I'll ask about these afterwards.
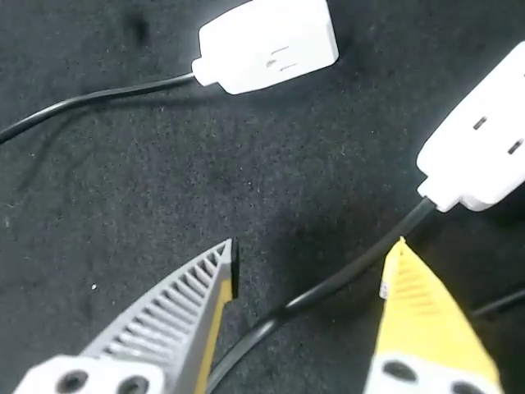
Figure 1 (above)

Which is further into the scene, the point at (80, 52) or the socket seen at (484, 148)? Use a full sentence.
Of the pair the point at (80, 52) and the socket seen at (484, 148), the one farther out is the point at (80, 52).

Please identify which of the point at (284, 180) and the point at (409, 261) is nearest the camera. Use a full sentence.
When the point at (284, 180) and the point at (409, 261) are compared by distance to the camera, the closer is the point at (409, 261).

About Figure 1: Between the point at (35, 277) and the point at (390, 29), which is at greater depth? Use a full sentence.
Comparing the point at (35, 277) with the point at (390, 29), the object at greater depth is the point at (35, 277).

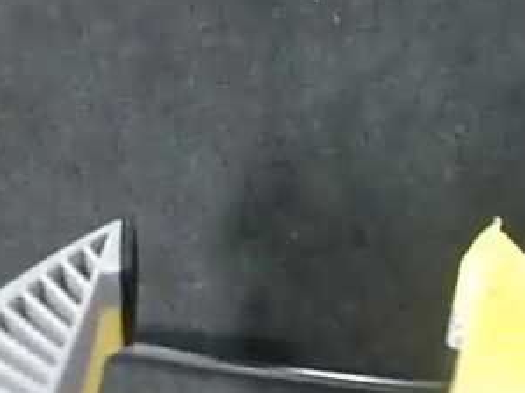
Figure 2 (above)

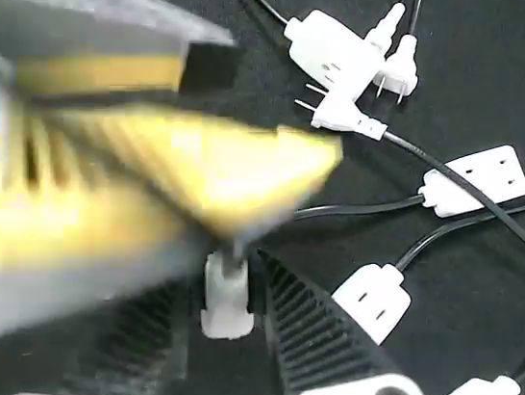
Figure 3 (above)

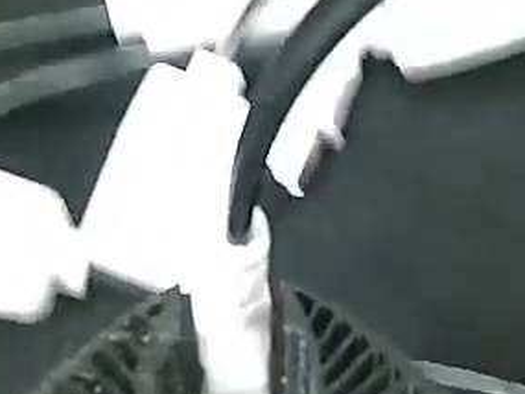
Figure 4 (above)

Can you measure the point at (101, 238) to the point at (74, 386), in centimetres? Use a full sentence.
Measured in 3D, the distance from the point at (101, 238) to the point at (74, 386) is 10.5 cm.

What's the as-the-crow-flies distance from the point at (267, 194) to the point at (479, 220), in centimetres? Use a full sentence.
The segment joining the point at (267, 194) and the point at (479, 220) has a length of 6.0 cm.

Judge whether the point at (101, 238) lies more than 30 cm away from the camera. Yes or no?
No.

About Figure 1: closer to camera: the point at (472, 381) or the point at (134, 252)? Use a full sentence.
Of the point at (472, 381) and the point at (134, 252), the shallower in depth is the point at (472, 381).

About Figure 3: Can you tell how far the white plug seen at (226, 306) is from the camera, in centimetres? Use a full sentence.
The camera sees the white plug seen at (226, 306) at a depth of 12.2 cm.

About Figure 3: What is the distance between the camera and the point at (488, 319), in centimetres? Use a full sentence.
Looking through the camera, the point at (488, 319) is about 24.3 cm away.

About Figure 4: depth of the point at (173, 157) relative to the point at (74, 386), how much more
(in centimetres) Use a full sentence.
The additional distance from the camera to the point at (173, 157), beyond the point at (74, 386), is 10.5 cm.

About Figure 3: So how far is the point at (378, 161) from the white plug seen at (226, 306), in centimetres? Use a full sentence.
The vector from the point at (378, 161) to the white plug seen at (226, 306) has a length of 16.5 cm.

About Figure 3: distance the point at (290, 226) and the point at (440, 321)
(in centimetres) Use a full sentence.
Measured in 3D, the distance from the point at (290, 226) to the point at (440, 321) is 9.6 cm.

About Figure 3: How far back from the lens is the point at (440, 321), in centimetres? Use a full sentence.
Judging by eye, the point at (440, 321) is 23.8 cm from the camera.

